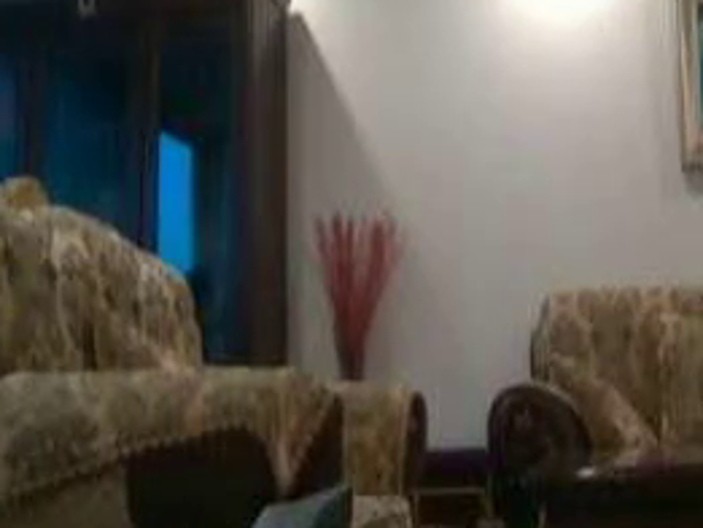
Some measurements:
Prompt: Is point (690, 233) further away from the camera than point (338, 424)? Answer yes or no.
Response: yes

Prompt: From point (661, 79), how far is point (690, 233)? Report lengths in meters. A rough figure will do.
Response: 0.5 metres

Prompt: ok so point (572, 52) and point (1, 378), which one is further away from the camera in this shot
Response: point (572, 52)

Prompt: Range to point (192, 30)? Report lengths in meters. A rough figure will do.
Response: 3.9 metres

